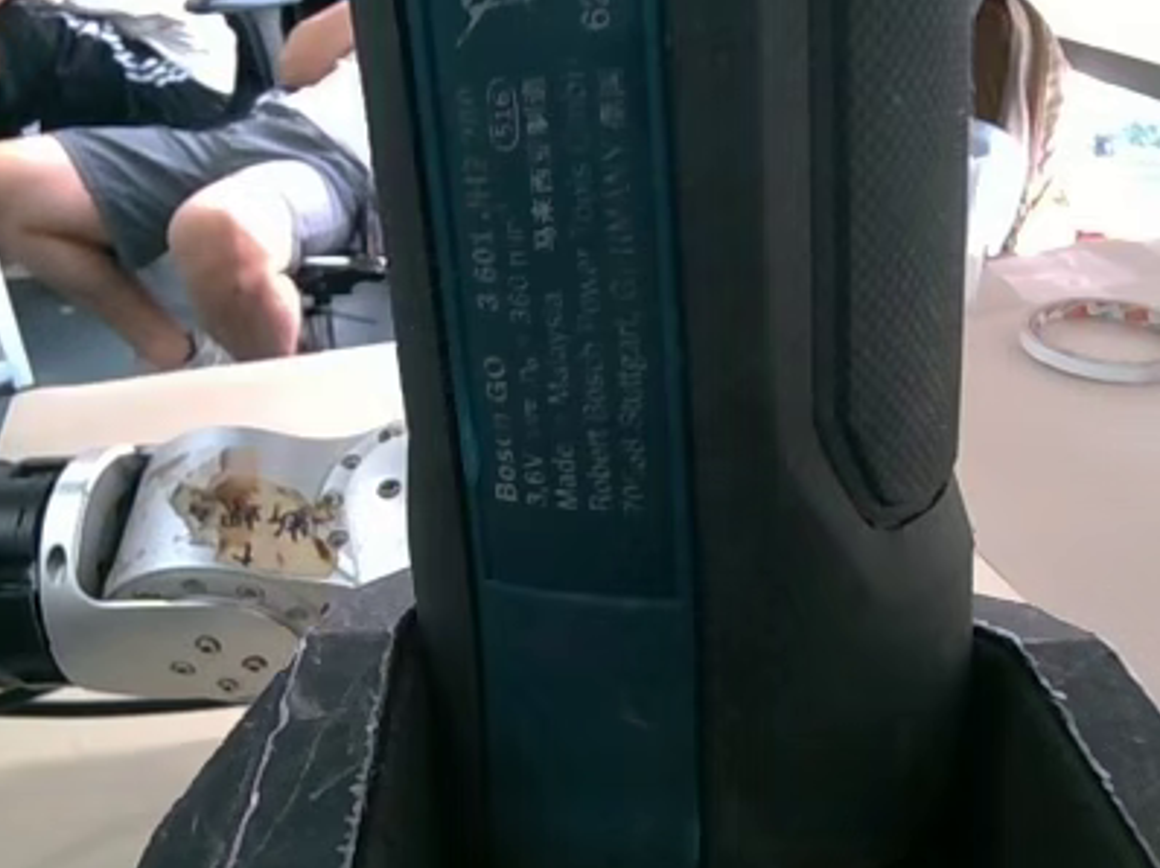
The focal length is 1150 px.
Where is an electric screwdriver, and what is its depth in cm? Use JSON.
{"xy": [663, 18], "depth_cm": 5.7}
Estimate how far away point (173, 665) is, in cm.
26.7
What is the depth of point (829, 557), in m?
0.065
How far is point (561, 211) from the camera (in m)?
0.061
